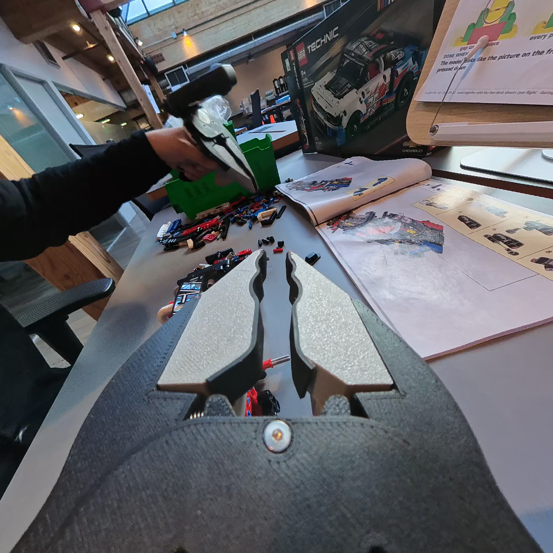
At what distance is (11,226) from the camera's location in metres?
0.375

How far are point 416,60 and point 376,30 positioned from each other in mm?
99

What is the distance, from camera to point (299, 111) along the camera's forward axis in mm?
700

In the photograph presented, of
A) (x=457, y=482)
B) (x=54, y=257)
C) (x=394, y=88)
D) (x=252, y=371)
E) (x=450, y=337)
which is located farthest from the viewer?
(x=54, y=257)

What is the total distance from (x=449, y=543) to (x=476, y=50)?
42.4 centimetres

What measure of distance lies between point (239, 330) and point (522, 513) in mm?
150

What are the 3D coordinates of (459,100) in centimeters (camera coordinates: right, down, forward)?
(22.3, -21.4, 28.2)

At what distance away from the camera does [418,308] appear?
0.195 m

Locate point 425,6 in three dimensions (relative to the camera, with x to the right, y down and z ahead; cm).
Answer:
(21.0, -38.0, 32.6)

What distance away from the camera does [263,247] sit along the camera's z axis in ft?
1.223

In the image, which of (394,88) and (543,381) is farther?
(394,88)

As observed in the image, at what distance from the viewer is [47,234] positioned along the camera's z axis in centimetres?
42.2

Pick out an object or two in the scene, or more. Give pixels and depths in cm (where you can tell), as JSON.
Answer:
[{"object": "instruction booklet", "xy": [448, 284], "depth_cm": 20.2}, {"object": "partly built model", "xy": [206, 269]}, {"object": "green bin", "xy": [209, 191], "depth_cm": 58.6}, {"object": "set box", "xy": [359, 90], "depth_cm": 49.3}, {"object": "grey table", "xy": [277, 323], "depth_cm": 23.7}]

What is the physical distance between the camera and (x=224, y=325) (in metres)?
0.083

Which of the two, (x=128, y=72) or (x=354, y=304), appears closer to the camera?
(x=354, y=304)

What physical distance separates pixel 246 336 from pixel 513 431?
0.509 feet

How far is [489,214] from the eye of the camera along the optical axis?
252 millimetres

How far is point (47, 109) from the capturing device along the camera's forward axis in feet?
11.614
